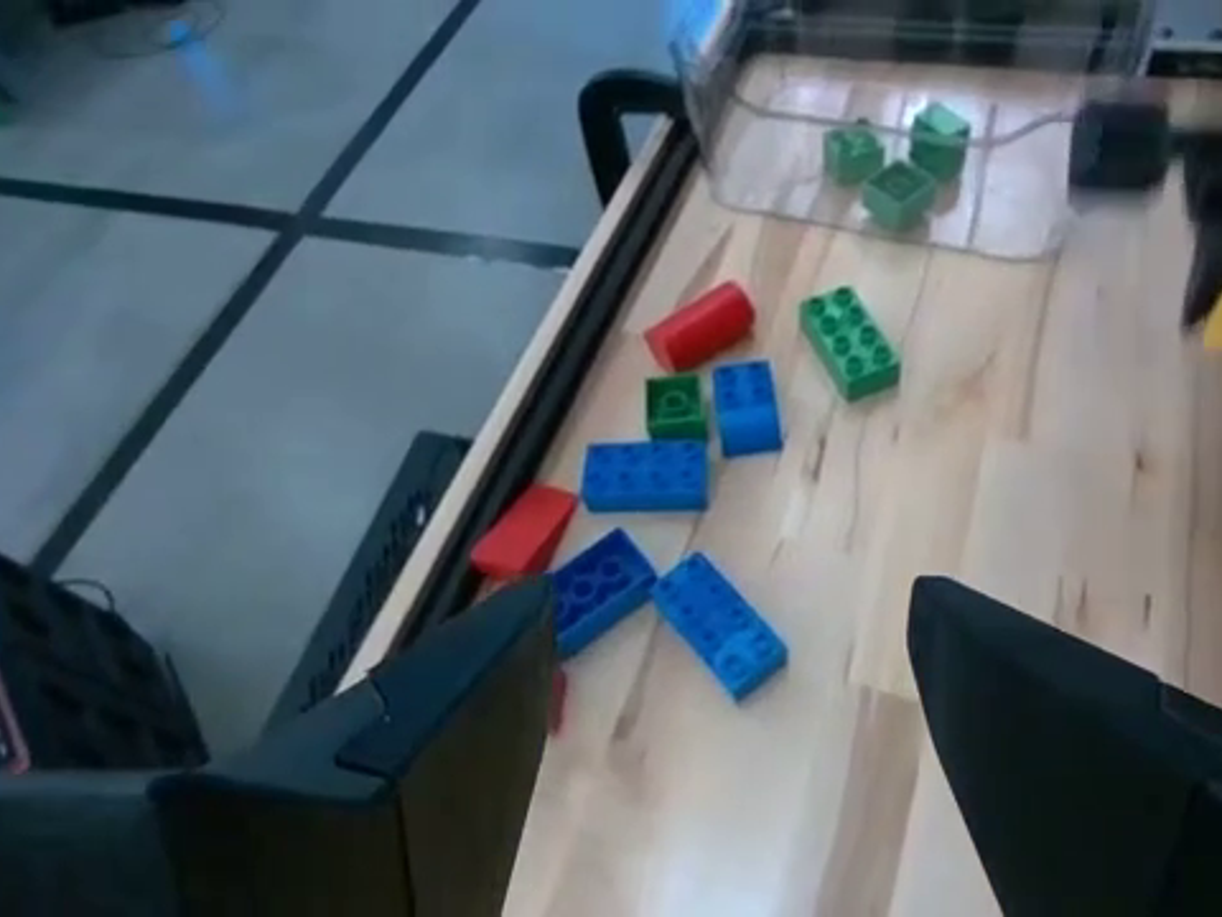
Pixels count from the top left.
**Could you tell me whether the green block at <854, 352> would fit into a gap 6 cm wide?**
Yes

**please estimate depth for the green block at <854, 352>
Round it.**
Around 0.45 m

